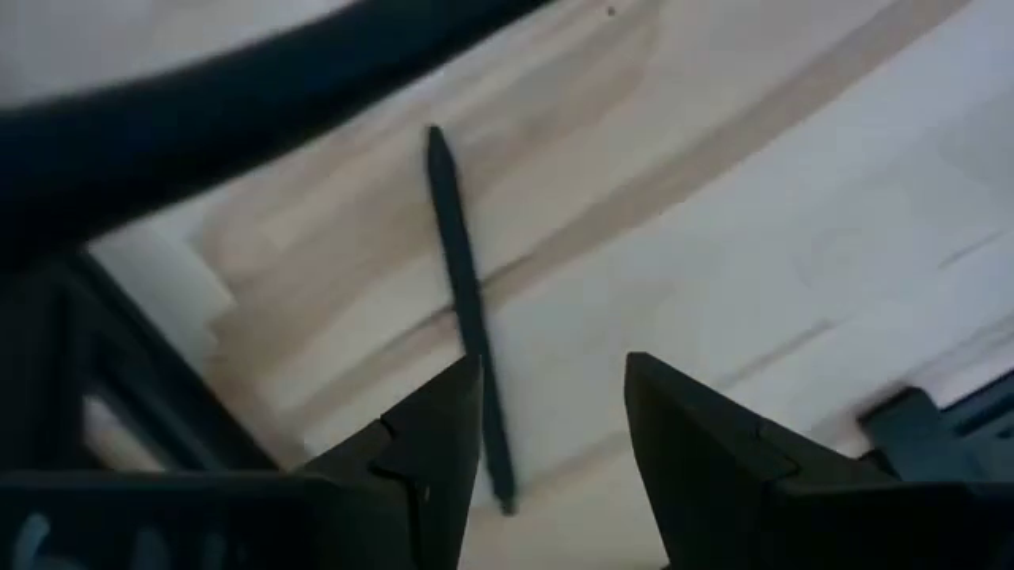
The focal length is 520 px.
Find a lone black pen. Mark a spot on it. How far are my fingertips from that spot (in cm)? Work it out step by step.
Where the fingertips would meet: pixel (558, 379), depth ≈ 11.0 cm
Lone black pen: pixel (468, 319), depth ≈ 19.0 cm
Ahead = object depth - fingertip depth = 19.0 - 11.0 = 8.0 cm
Right of the fingertips ≈ -2.6 cm
Down from the fingertips ≈ -0.8 cm
Total distance = √(ahead² + right² + down²) = √(8.0² + (-2.6)² + (-0.8)²) = 8.4 cm
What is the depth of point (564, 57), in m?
0.17
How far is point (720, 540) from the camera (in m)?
0.07
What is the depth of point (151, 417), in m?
0.18
